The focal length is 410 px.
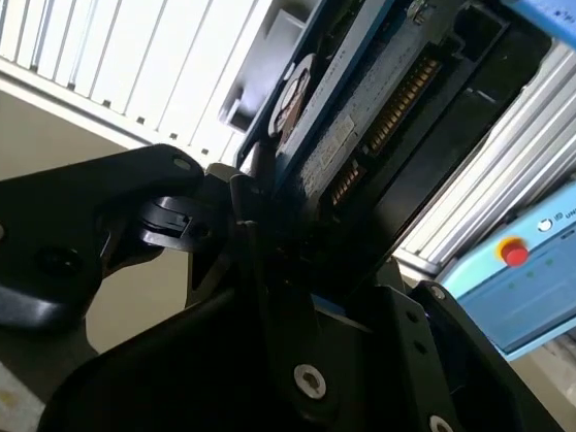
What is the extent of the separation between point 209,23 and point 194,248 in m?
0.363

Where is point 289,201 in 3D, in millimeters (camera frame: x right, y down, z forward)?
(0, -5, 128)

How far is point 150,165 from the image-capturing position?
0.102 meters

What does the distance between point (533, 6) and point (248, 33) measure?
37.7cm

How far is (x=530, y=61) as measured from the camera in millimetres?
85

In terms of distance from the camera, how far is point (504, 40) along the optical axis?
85mm

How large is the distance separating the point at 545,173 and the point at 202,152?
0.419 metres

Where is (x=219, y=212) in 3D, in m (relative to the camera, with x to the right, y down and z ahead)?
(-0.019, -0.001, 0.112)

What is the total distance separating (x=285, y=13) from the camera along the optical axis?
366 millimetres

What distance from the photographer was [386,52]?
10.9cm

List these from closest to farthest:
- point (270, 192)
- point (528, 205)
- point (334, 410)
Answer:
point (334, 410)
point (270, 192)
point (528, 205)

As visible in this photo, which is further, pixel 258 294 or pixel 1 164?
pixel 1 164

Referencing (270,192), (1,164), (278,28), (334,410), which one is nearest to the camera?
(334,410)

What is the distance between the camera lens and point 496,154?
0.487 meters

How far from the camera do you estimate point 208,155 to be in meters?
0.485

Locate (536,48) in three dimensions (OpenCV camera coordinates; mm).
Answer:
(52, -35, 84)

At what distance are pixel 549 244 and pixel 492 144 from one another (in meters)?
0.157

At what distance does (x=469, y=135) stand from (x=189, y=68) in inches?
15.49

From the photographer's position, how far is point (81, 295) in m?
0.066

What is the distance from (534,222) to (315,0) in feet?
1.194

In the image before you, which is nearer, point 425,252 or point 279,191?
point 279,191

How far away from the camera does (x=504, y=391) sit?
0.094 m

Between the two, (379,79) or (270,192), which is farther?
(270,192)
